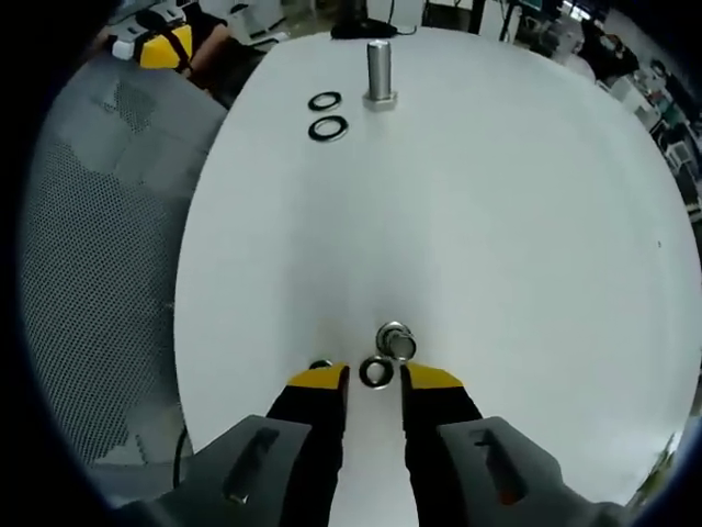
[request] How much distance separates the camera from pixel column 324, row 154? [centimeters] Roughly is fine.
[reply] Maybe 17 centimeters.
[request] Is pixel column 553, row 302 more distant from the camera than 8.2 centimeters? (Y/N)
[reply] Y
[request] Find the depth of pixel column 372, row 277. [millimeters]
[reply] About 140 millimeters.
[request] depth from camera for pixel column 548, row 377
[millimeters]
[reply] The camera is 111 millimeters from pixel column 548, row 377.
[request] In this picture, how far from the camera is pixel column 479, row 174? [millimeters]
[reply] The camera is 157 millimeters from pixel column 479, row 174.
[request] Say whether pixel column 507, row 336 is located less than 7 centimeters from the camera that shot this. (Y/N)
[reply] N
